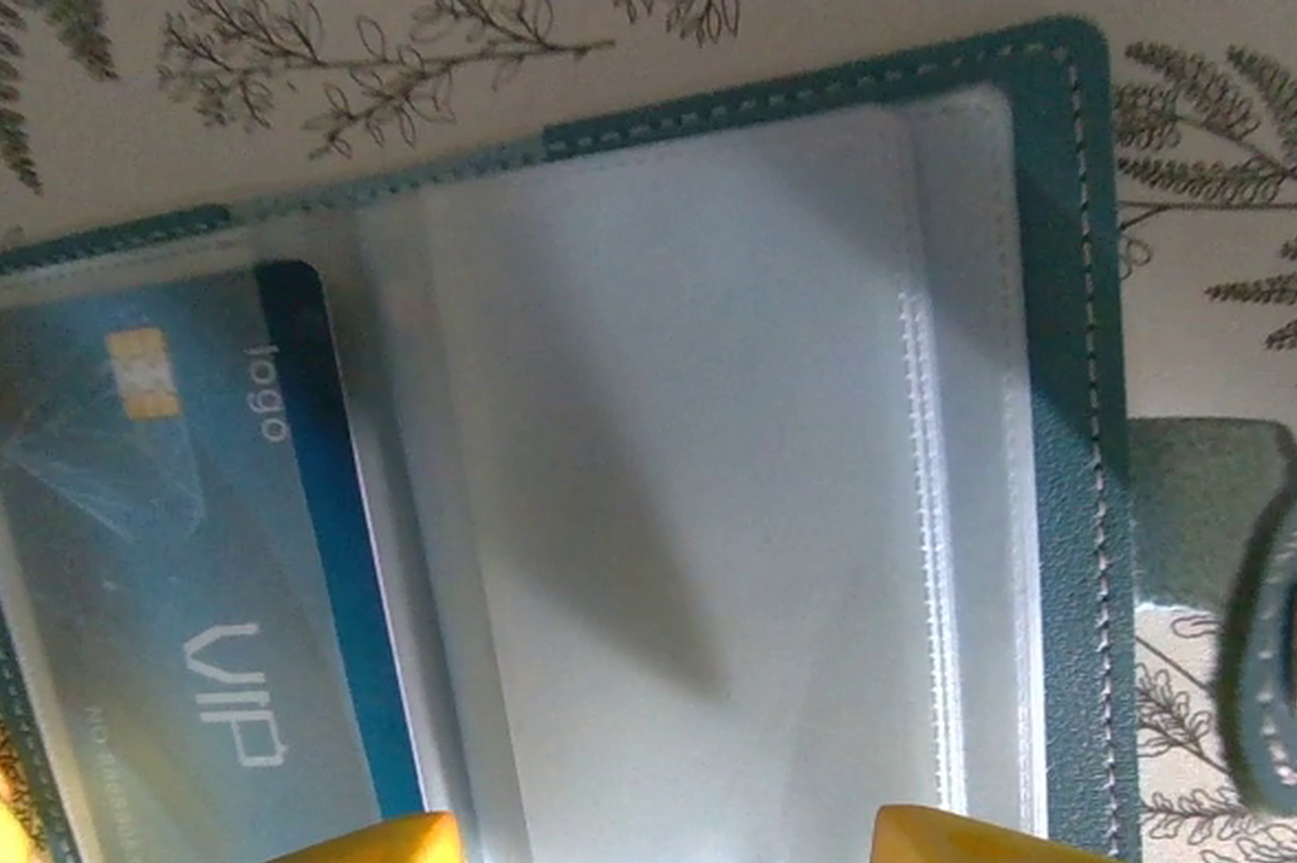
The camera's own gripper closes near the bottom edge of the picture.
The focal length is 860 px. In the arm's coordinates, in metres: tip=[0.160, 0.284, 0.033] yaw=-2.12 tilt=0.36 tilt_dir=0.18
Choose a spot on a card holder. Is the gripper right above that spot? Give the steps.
Card holder: pixel (703, 505)
Spot straight below the gripper: (693, 800)
Error right in the picture ≈ 0.001 m
Error up in the picture ≈ 0.037 m
Picture right, in the arm's axes = (cos(yaw), sin(yaw)) = (cos(-2.12), sin(-2.12)) = (-0.522, -0.853)
Picture up, in the arm's axes = (-sin(yaw), cos(yaw)) = (0.853, -0.522)
Move = error right × picture right + error up × picture up = 0.001 × (-0.522, -0.853) + 0.037 × (0.853, -0.522) = (0.031, -0.020) m
Goal = tip + move = (0.160, 0.284) + (0.031, -0.020) = (0.191, 0.264) m
Distance to move = √(0.031² + (-0.020)²) = 0.037 m
Lined up (within 0.02 m)? 0.037 ≥ 0.02, so no
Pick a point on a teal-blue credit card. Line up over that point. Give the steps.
Teal-blue credit card: pixel (164, 428)
Spot straight below the gripper: (693, 800)
Error right in the picture ≈ -0.067 m
Error up in the picture ≈ 0.046 m
Picture right, in the arm's axes = (cos(yaw), sin(yaw)) = (cos(-2.12), sin(-2.12)) = (-0.522, -0.853)
Picture up, in the arm's axes = (-sin(yaw), cos(yaw)) = (0.853, -0.522)
Move = error right × picture right + error up × picture up = -0.067 × (-0.522, -0.853) + 0.046 × (0.853, -0.522) = (0.074, 0.033) m
Goal = tip + move = (0.160, 0.284) + (0.074, 0.033) = (0.234, 0.317) m
Distance to move = √(0.074² + 0.033²) = 0.081 m
Lined up before the move (within 0.02 m)? 0.081 ≥ 0.02, so no
